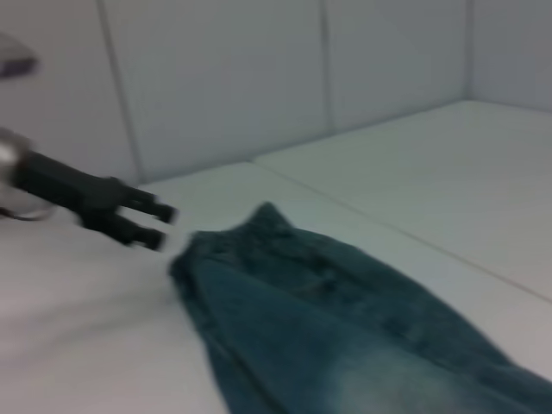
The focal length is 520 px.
Prompt: Which is at less depth: the point at 250,118 or the point at 492,280? Tell me briefly.
Response: It's the point at 492,280.

Prompt: I'd like the distance from the camera to the point at 493,200. Measure in cm. A rough figure will do. Tell me briefly.
Response: 68 cm.

Prompt: Is the point at 173,181 or the point at 515,97 the nearer one? Tell me briefly.
Response: The point at 173,181 is closer to the camera.

Prompt: At what distance from the camera does the point at 364,174 appear in cm? A rough figure will do. Tell me briefly.
Response: I'd say 81 cm.

